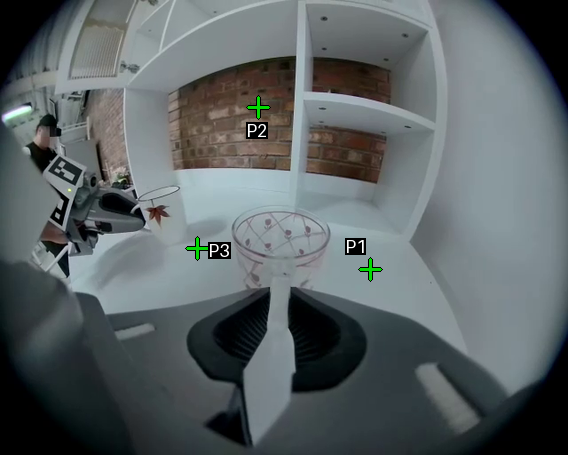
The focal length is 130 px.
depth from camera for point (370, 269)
18.3 centimeters

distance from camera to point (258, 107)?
44.1 centimeters

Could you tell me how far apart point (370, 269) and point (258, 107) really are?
63.8 centimeters

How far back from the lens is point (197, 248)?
21.4 centimeters

